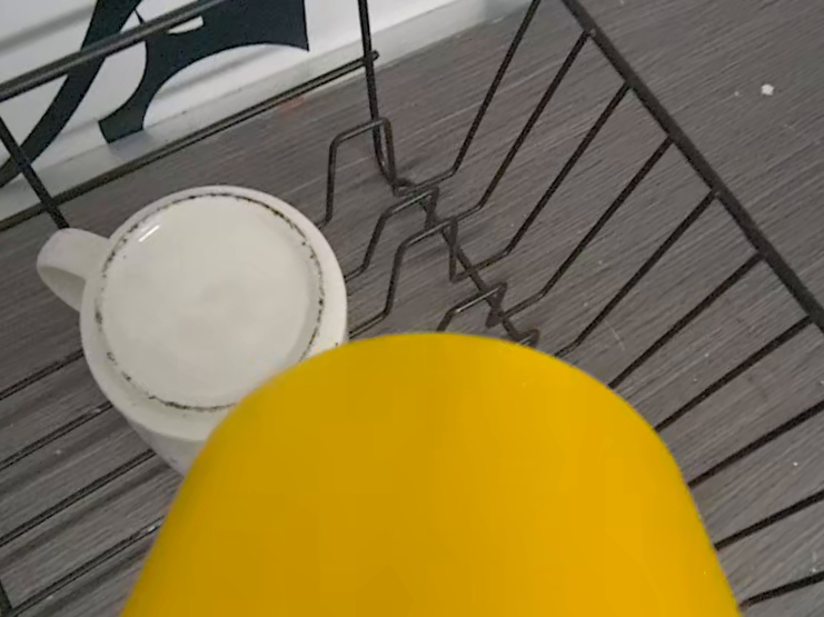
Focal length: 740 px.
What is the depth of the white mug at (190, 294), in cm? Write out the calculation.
Real size ~ 8.1 cm
Edges: (91, 376), (295, 209)
Apparent size = sqrt((295 - 91)**2 + (376 - 209)**2) = 264 px
Distance from the camera = focal length * real size / apparent size = 740 * 8.1 / 264 = 22.7 cm
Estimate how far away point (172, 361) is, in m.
0.220
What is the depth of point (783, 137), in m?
0.430
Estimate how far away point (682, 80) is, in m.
0.437
